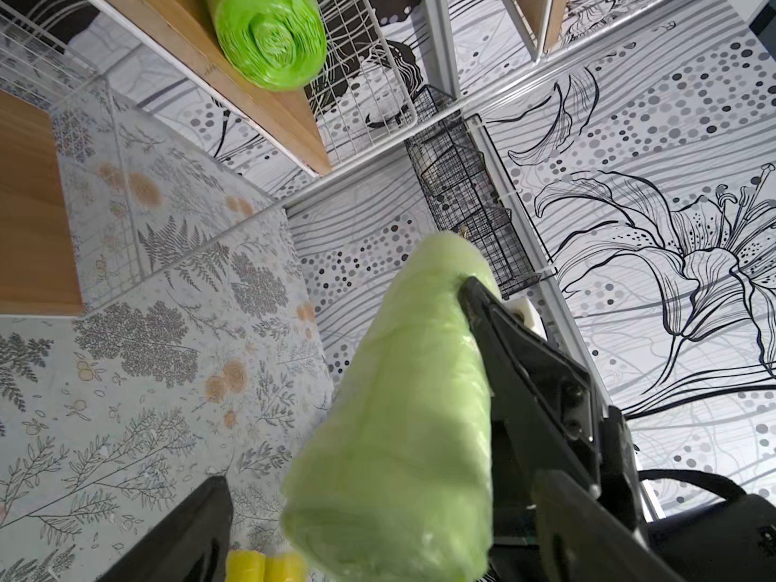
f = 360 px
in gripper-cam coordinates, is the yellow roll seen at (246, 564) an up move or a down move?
Shift down.
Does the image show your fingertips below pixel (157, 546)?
Nope.
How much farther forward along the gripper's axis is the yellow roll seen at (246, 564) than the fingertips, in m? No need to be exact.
It's 0.12 m.
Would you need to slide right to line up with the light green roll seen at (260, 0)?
Nope
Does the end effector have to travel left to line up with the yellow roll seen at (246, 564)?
Yep
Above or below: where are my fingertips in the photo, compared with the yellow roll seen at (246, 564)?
The fingertips appear above the yellow roll seen at (246, 564) in the photo.
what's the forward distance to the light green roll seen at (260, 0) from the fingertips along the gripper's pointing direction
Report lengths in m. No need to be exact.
0.11 m or so.
